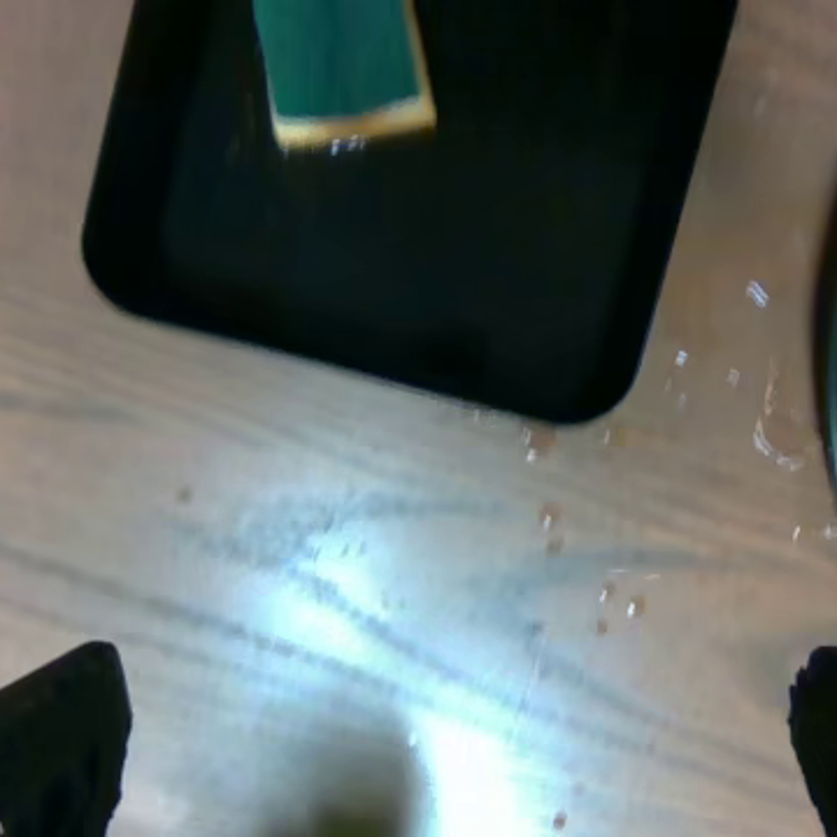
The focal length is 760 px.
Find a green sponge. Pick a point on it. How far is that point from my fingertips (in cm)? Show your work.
Where the fingertips would meet: at (452, 687), depth ≈ 9.5 cm
Green sponge: at (340, 66), depth ≈ 25.6 cm
Forward = object depth − fingertip depth = 25.6 − 9.5 = 16.1 cm
Right of the fingertips ≈ -4.0 cm
Down from the fingertips ≈ -15.4 cm
Straight-line distance = √(forward² + right² + down²) = √(16.1² + (-4.0)² + (-15.4)²) = 22.6 cm
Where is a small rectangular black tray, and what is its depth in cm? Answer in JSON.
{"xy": [410, 256], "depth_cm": 28.6}
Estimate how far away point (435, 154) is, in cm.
28.3
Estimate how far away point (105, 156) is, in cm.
26.8
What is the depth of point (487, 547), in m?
0.30
